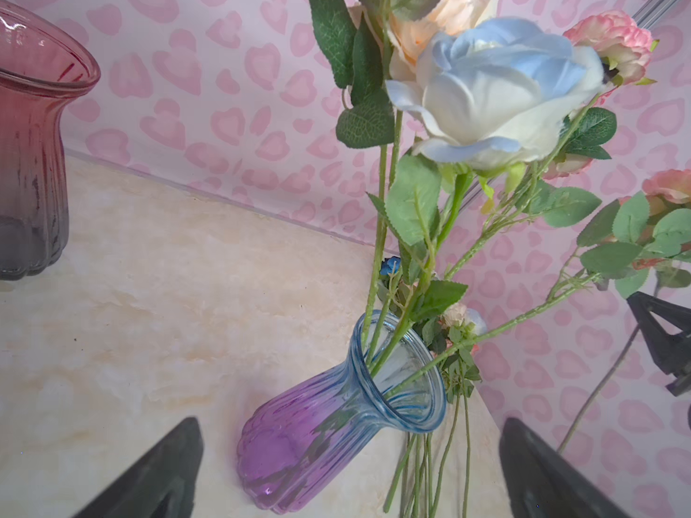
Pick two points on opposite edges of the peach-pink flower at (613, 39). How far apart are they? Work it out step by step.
Real size ~ 6.5 cm
Edges: (587, 17), (645, 66)
Size in the image = sqrt((645 - 587)**2 + (66 - 17)**2) = 76 px
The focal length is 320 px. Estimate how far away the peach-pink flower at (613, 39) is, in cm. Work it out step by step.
Distance = focal length * real size / size in the image = 320 * 6.5 / 76 = 27.4 cm
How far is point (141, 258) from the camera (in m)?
0.425
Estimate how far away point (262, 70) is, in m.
0.506
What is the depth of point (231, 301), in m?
0.473
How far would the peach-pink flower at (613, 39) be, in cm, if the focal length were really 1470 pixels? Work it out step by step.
Distance = focal length * real size / size in the image = 1470 * 6.5 / 76 = 125.7 cm
